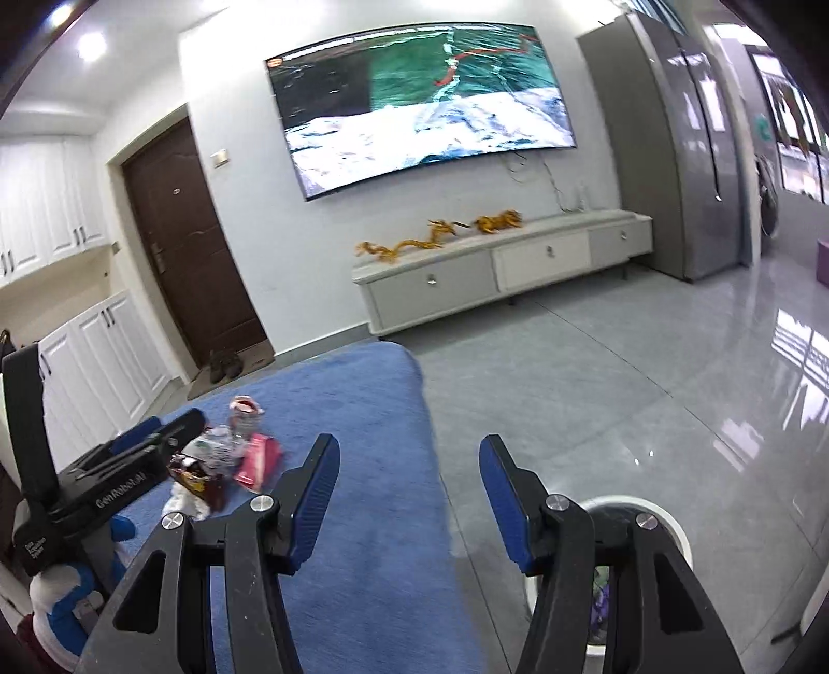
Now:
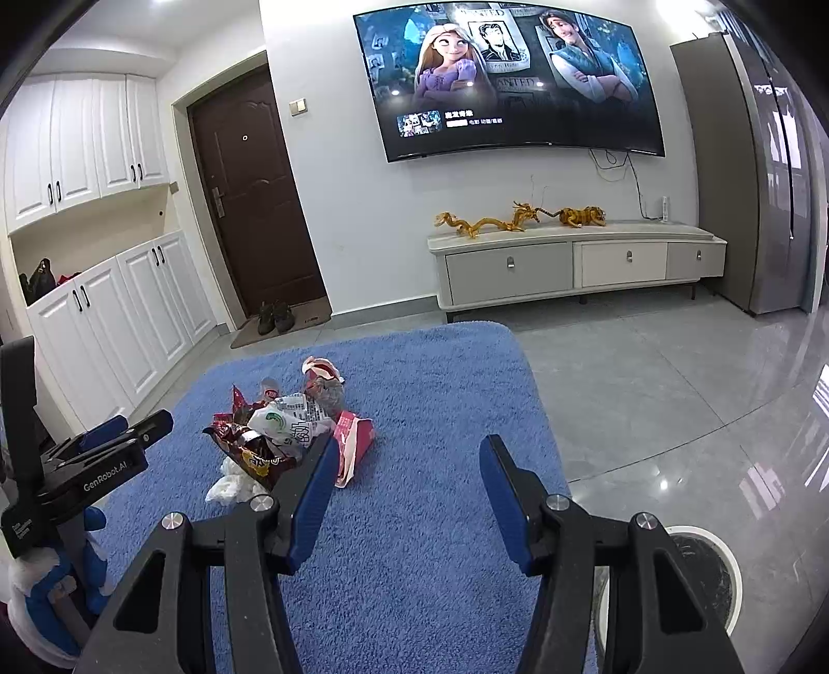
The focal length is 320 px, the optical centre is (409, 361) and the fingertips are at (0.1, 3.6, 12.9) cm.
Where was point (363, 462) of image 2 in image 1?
[274, 472]
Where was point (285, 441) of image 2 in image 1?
[215, 463]
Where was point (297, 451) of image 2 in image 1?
[224, 469]
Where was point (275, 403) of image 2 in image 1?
[206, 435]
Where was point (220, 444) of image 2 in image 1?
[168, 472]
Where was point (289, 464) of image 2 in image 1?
[219, 480]
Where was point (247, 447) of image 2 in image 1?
[187, 470]
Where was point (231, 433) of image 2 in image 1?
[175, 462]
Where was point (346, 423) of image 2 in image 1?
[258, 443]
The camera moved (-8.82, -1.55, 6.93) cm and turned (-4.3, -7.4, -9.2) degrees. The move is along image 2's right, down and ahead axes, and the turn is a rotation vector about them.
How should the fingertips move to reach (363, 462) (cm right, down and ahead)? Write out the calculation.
In image 1: (274, 472)
Lens distortion: too large to triangulate
Estimated depth ≈ 29.4 cm
Right of the camera ≈ -4.4 cm
Down from the camera ≈ 9.8 cm
From the fingertips = (right, down, depth) - fingertips = (-4.4, 9.8, 29.4) - (0.1, 3.6, 12.9) = (-4.5, 6.2, 16.5) cm
Between the fingers? no
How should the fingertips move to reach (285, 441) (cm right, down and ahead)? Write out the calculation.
In image 1: (215, 463)
Lens distortion: too large to triangulate
Estimated depth ≈ 27.4 cm
Right of the camera ≈ -11.6 cm
Down from the camera ≈ 7.5 cm
From the fingertips = (right, down, depth) - fingertips = (-11.6, 7.5, 27.4) - (0.1, 3.6, 12.9) = (-11.7, 3.9, 14.5) cm
Between the fingers? no
